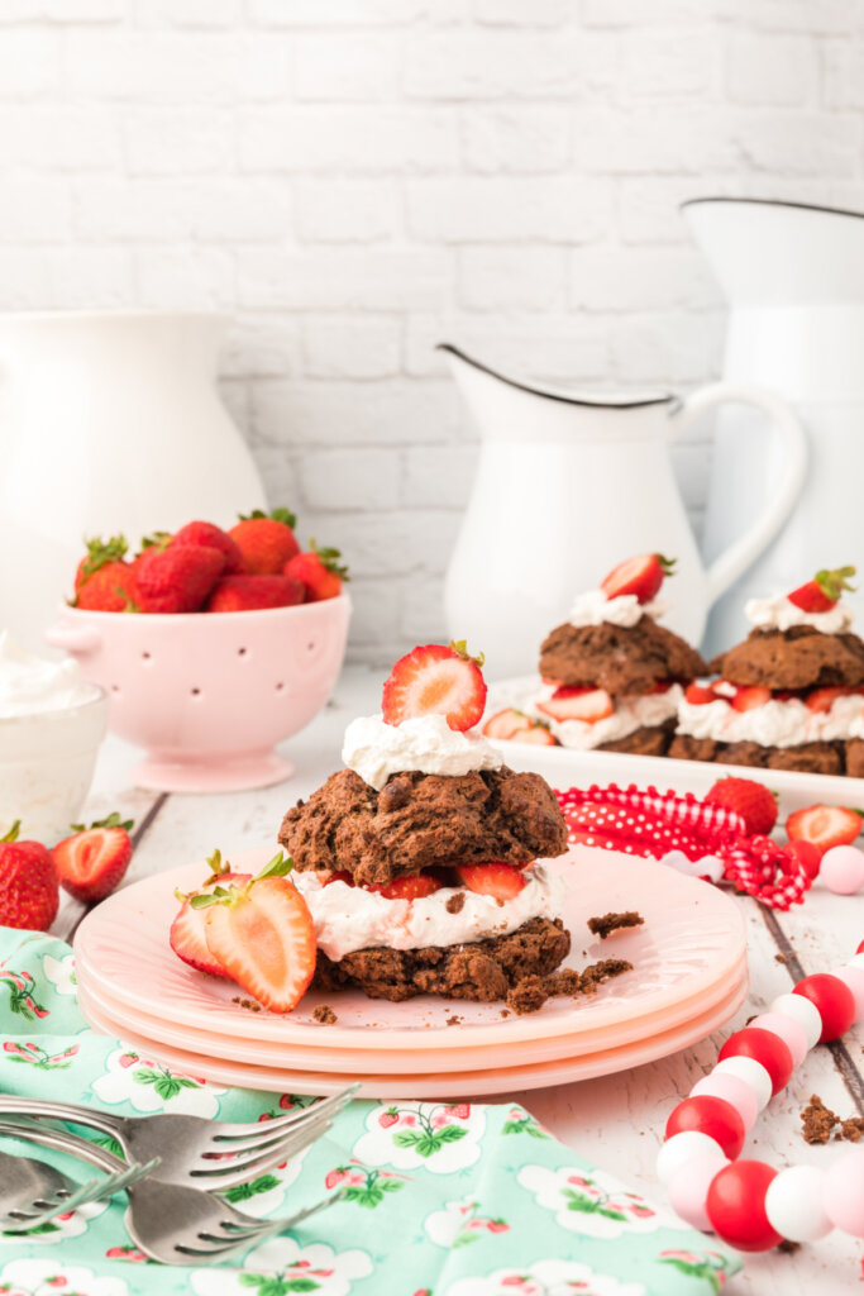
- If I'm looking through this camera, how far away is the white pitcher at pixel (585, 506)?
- 99.1 cm.
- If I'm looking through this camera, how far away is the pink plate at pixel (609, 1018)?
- 56.8 cm.
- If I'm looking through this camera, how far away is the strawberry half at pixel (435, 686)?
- 63.3 cm.
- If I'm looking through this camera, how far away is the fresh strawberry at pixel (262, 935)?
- 59.8 cm.
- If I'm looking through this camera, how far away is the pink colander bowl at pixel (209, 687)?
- 86.5 cm.
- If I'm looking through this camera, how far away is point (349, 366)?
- 113.1 cm.
